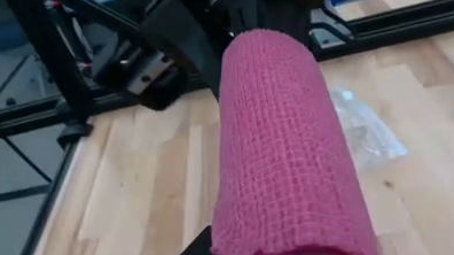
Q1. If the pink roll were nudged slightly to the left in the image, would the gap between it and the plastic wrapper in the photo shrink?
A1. no

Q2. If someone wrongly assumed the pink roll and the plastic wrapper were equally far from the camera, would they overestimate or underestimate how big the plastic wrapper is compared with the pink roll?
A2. underestimate

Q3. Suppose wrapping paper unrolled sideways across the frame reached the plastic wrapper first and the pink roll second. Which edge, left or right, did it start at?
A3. right

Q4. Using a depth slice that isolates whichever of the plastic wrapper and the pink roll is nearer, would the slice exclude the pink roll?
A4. no

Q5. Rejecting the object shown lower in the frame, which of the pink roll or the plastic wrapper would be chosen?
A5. the plastic wrapper

